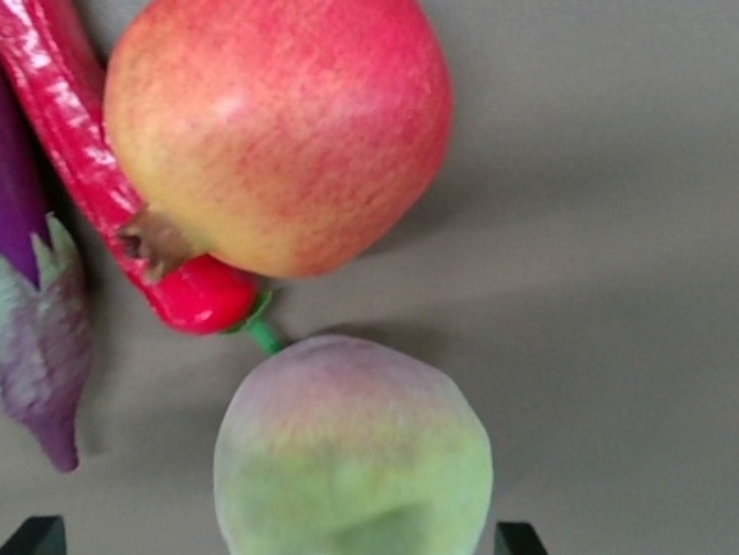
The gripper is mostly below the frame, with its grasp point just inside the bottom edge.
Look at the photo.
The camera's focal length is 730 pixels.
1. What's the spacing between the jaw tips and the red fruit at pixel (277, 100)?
Approximately 9.6 cm.
